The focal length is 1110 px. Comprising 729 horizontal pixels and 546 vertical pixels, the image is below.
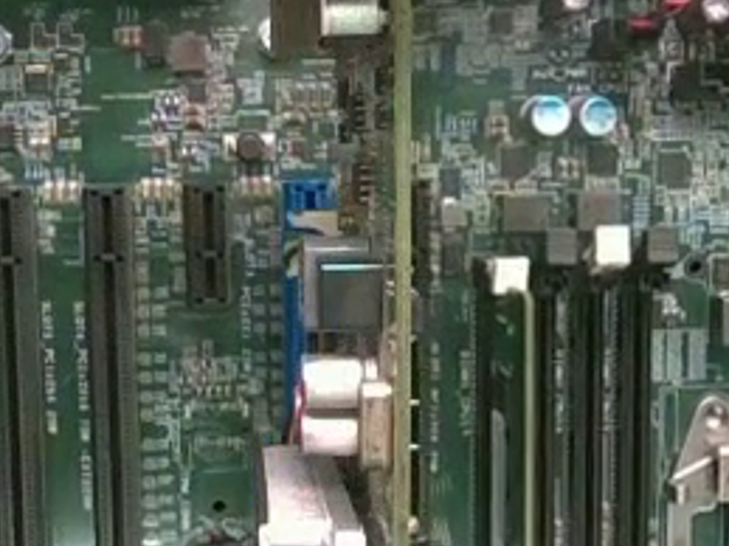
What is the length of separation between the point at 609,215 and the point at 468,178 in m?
0.030

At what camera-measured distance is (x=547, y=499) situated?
0.799 ft

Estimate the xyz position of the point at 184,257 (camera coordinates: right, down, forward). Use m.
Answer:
(-0.038, -0.003, 0.229)

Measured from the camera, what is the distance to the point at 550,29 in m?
0.236

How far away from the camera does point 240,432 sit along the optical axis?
23.6cm

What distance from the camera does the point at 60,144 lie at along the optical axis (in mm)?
226

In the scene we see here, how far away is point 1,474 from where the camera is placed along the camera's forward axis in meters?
0.228

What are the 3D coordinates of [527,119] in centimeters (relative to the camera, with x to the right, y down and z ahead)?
(3.4, -3.2, 23.6)

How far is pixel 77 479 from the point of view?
0.762 ft

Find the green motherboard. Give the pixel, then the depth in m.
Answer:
[139, 94], 0.227 m

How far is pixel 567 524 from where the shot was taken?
247 mm

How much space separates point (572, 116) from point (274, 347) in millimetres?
78

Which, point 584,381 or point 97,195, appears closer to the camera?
point 97,195

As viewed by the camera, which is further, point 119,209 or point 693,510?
point 693,510

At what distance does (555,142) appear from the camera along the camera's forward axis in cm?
23.9

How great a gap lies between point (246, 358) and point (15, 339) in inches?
1.92

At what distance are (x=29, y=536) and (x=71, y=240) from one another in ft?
0.208
